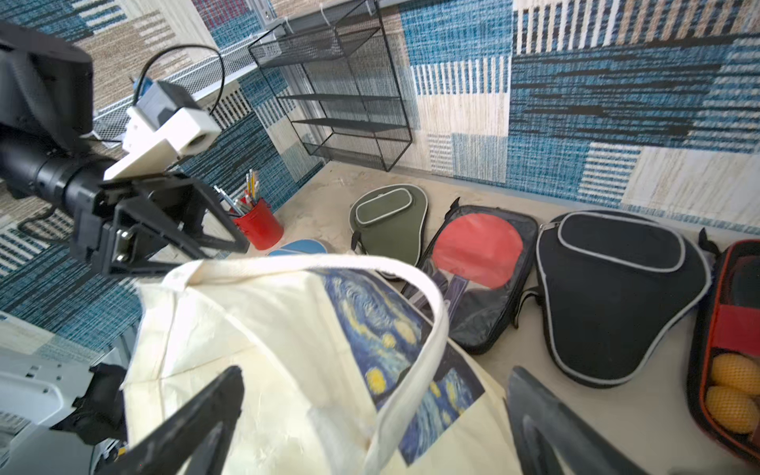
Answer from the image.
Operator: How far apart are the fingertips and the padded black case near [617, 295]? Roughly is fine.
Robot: 44 centimetres
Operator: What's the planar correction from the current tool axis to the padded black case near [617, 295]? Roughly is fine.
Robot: 34 centimetres right, then 15 centimetres down
